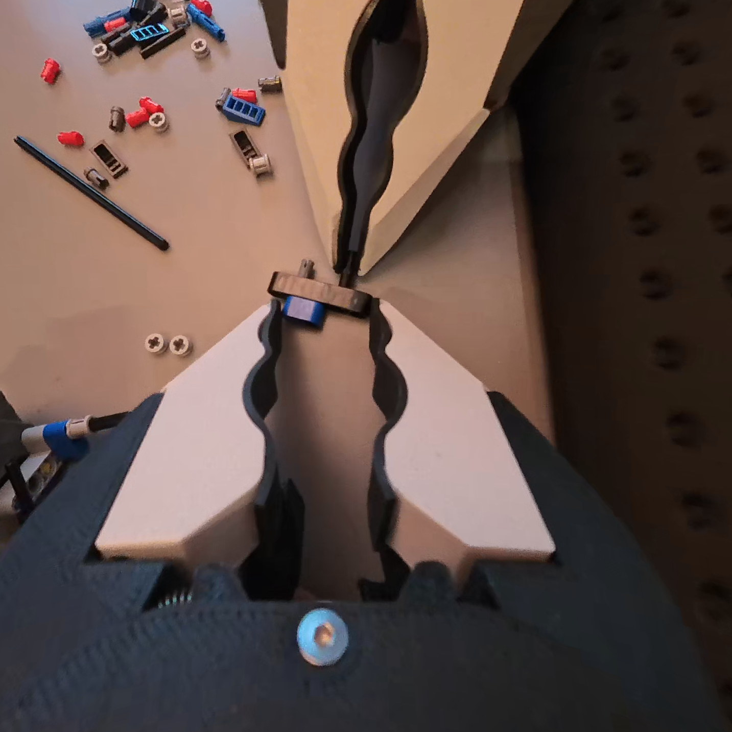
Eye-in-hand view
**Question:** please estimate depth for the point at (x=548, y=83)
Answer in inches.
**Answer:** 6.3 inches

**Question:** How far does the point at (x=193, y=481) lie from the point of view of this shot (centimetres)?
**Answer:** 7.1 centimetres

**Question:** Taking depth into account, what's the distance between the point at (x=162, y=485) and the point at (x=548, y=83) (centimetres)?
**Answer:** 18.8 centimetres

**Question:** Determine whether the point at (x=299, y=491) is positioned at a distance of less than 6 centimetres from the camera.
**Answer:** No

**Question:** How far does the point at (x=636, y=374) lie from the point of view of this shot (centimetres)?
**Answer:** 13.2 centimetres

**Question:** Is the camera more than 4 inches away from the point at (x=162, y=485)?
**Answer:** No

